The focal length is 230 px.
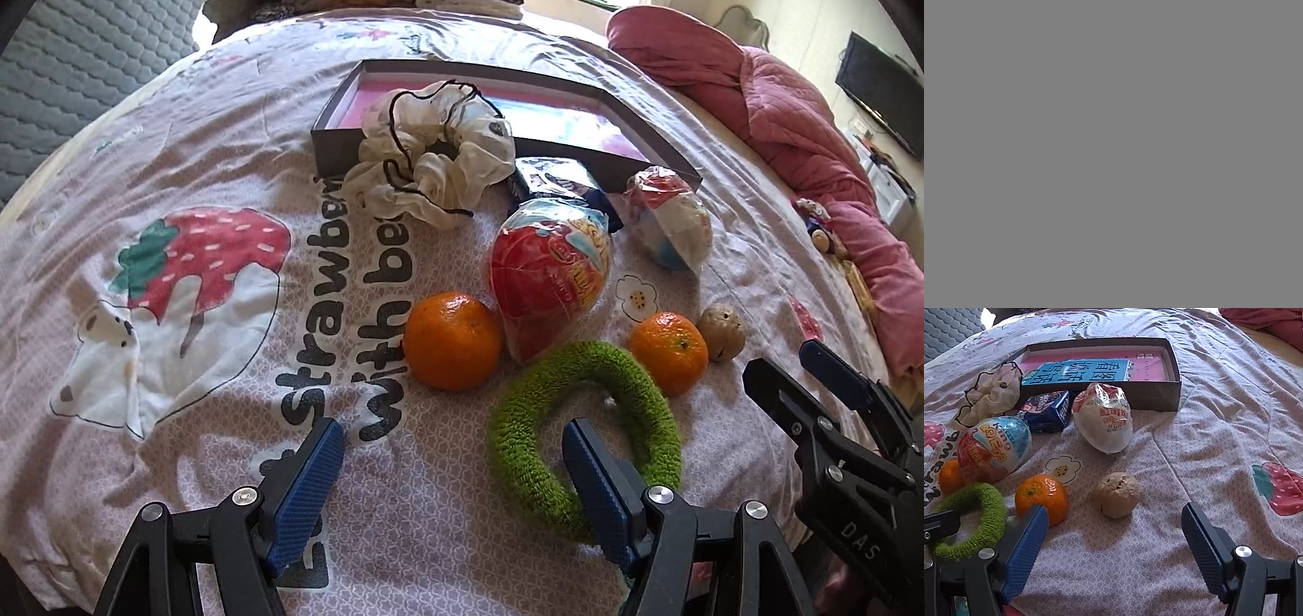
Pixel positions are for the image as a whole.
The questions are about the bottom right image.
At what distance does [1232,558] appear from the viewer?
7.0 cm

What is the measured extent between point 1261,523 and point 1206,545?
92 mm

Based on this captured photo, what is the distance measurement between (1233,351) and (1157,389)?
34.3 cm

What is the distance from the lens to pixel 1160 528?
15.3 centimetres

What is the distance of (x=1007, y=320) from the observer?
2.862ft

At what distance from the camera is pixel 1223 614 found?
0.102m

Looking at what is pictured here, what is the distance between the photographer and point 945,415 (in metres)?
0.294

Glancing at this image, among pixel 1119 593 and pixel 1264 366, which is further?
pixel 1264 366

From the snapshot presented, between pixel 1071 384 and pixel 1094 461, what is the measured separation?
105 mm

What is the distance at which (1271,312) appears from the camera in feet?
1.767

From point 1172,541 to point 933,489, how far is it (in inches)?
9.06

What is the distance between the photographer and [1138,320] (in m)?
0.615

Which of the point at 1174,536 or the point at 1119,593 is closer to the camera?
the point at 1119,593

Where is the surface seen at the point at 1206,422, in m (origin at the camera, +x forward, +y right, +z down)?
(0.227, 0.099, -0.041)

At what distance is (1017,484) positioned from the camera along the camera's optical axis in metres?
0.185

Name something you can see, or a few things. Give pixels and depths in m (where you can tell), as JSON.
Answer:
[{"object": "walnut", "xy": [1117, 494], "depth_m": 0.154}, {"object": "white scrunchie", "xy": [993, 395], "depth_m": 0.208}, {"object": "shallow dark box", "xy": [1170, 395], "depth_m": 0.244}, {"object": "green knitted ring", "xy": [994, 502]}, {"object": "blue packet", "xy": [1046, 410], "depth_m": 0.215}]

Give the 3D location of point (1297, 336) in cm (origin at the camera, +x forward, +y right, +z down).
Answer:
(47.6, 60.9, -40.1)
